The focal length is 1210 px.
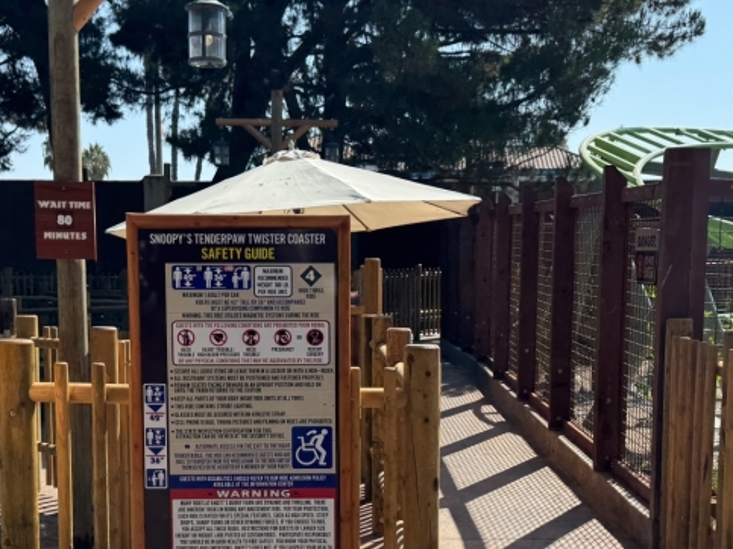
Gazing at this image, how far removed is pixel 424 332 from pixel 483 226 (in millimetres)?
4551

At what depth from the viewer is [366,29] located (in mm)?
22497

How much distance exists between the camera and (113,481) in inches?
251

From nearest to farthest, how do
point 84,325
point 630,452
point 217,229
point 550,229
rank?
1. point 217,229
2. point 84,325
3. point 630,452
4. point 550,229

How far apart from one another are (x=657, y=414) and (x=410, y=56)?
14044 millimetres

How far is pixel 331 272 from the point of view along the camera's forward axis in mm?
4922

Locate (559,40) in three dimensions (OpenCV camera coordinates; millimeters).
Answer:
(3386, -4089, 21839)

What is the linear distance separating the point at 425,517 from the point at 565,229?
5.91 m

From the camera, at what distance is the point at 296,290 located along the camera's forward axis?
4.93 m

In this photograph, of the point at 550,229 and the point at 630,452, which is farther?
the point at 550,229

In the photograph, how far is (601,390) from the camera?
8914 mm

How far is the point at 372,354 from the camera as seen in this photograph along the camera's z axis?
7.94 metres

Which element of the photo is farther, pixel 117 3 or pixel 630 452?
pixel 117 3

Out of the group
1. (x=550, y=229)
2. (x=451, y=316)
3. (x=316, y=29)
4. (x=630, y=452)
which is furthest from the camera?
(x=316, y=29)

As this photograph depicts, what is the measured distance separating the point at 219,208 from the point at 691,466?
299 cm

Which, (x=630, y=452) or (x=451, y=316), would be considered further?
(x=451, y=316)

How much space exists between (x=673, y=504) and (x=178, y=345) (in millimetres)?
3564

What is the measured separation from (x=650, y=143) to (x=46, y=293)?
11315 mm

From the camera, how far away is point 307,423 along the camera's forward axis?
496cm

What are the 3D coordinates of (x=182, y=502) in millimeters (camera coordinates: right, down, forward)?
(-760, 944, 4927)

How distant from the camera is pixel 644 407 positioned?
33.1ft

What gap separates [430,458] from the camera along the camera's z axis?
16.6 ft

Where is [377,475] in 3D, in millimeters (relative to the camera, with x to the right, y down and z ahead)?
(73, 1379, 8202)
